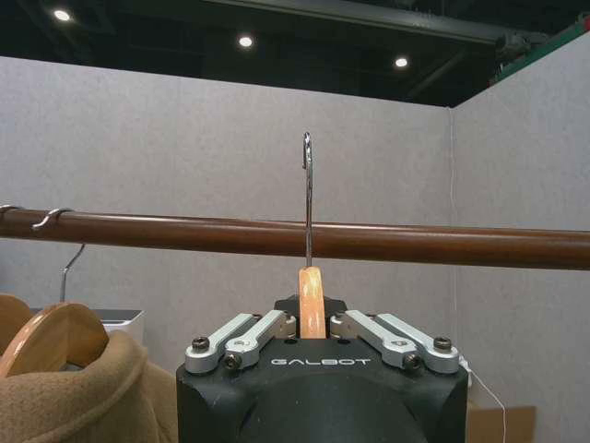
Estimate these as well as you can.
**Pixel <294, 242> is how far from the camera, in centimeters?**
22.3 cm

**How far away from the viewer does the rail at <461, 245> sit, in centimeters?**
19.7 cm

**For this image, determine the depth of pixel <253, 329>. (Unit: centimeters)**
14.3 cm

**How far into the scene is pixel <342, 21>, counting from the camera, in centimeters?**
291.8 cm

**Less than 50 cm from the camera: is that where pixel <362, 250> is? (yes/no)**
yes

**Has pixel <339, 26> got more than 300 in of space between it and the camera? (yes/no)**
no

